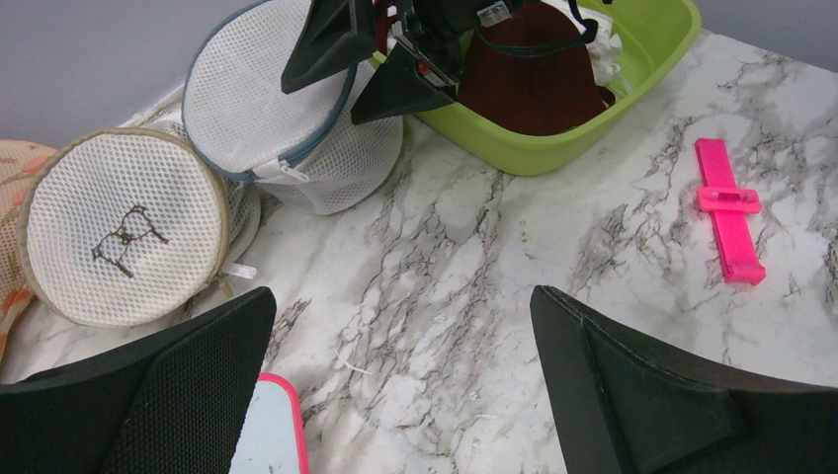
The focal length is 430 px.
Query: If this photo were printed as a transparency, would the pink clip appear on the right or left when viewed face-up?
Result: right
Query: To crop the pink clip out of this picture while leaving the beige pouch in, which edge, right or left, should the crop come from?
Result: right
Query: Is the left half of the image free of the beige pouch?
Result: no
